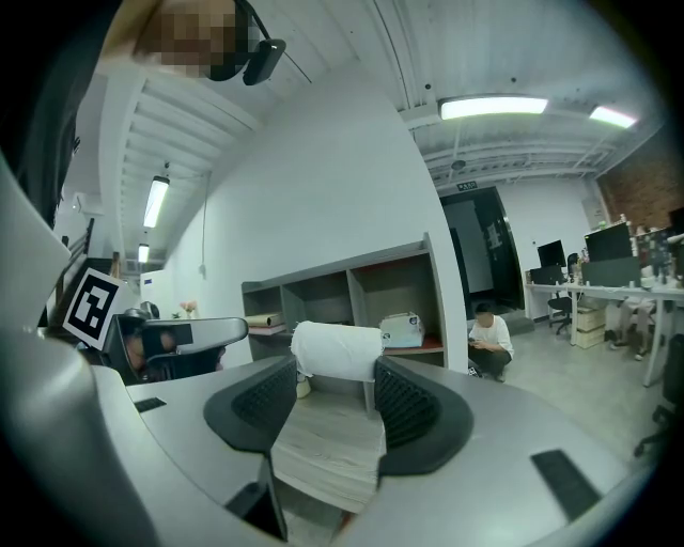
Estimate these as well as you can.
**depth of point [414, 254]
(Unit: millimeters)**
418 millimeters

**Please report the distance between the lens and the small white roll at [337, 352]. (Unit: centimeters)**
10.7 centimeters

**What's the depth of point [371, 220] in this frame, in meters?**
0.595 meters

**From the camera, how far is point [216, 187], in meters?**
1.255 meters

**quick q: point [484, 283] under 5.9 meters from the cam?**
yes

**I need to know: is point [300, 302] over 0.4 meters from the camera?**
yes

